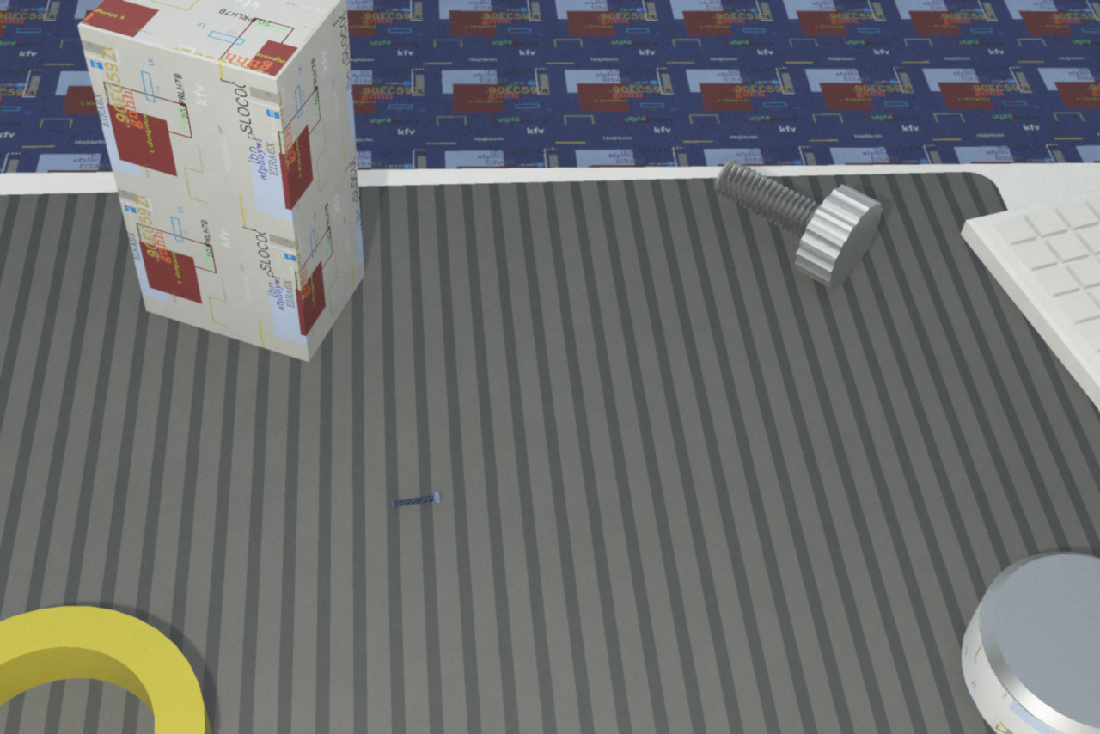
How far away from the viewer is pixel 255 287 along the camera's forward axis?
0.625m

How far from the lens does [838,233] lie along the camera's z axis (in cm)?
67.0

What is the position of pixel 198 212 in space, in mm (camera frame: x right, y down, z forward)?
(-151, -66, 601)

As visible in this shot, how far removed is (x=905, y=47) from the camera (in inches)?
83.06

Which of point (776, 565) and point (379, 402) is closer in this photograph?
point (776, 565)

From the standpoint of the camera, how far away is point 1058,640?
1.754 ft

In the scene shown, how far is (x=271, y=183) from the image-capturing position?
57.2 cm

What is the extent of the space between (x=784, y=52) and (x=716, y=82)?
133mm

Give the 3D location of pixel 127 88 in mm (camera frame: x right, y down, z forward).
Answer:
(-170, -112, 561)

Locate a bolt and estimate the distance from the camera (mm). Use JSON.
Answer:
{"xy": [819, 227], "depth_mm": 674}

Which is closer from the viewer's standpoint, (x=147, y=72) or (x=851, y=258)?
(x=147, y=72)

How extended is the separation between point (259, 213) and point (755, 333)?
0.245m

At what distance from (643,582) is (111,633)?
0.697 ft

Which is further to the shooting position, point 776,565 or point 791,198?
point 791,198

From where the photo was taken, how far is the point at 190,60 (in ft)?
1.763

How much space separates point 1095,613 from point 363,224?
39.1 cm

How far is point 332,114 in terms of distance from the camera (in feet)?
1.940

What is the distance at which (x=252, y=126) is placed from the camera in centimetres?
55.2
